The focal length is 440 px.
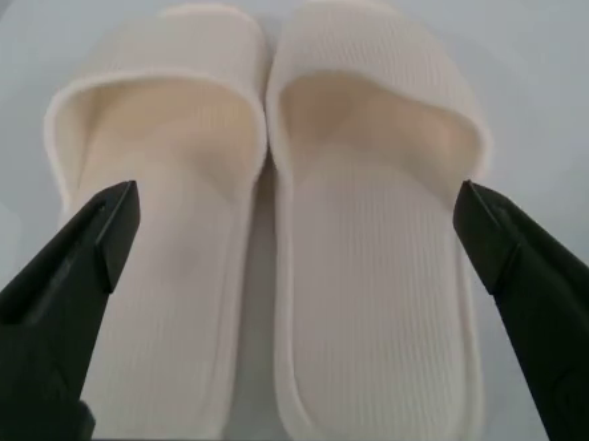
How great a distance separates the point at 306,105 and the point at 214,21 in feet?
0.212

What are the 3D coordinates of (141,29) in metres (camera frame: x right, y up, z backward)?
(-0.069, 0.086, -0.190)

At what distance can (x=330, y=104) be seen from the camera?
0.192 meters

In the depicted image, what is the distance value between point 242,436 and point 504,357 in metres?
0.106

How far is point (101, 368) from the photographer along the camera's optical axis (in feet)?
0.496

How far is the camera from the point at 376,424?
14.3cm

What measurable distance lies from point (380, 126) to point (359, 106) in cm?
1.3

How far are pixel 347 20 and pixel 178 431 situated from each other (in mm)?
183

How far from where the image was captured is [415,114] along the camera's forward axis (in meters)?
0.193

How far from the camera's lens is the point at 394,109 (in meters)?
0.193

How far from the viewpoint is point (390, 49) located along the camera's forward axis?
0.188 metres

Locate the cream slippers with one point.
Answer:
[359,231]

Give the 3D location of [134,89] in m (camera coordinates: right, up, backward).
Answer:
(-0.077, 0.063, -0.204)

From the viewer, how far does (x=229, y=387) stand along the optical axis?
0.497 feet

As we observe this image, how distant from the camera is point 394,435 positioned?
0.473 ft
